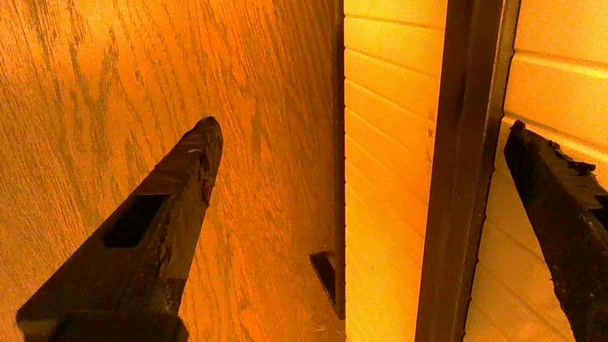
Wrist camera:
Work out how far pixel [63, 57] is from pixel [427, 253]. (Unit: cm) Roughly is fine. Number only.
33
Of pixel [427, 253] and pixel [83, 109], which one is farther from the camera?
pixel [83, 109]
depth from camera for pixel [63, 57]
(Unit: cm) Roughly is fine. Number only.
33
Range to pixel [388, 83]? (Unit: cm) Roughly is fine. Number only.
21
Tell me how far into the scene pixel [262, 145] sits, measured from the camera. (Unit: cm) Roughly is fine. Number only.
41
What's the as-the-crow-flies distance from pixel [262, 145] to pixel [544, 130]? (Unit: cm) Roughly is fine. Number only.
32
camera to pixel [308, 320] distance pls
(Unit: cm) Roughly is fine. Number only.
53
